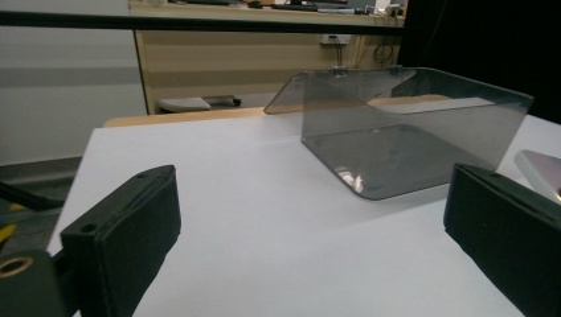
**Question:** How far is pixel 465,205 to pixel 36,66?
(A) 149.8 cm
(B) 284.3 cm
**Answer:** (A) 149.8 cm

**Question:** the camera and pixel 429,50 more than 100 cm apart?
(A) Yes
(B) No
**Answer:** (A) Yes

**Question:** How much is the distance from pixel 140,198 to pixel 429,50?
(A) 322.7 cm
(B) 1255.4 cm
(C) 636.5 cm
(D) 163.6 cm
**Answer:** (D) 163.6 cm

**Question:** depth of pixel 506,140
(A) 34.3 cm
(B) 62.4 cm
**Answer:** (A) 34.3 cm

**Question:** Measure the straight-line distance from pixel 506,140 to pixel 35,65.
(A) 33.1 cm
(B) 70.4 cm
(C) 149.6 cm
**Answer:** (C) 149.6 cm

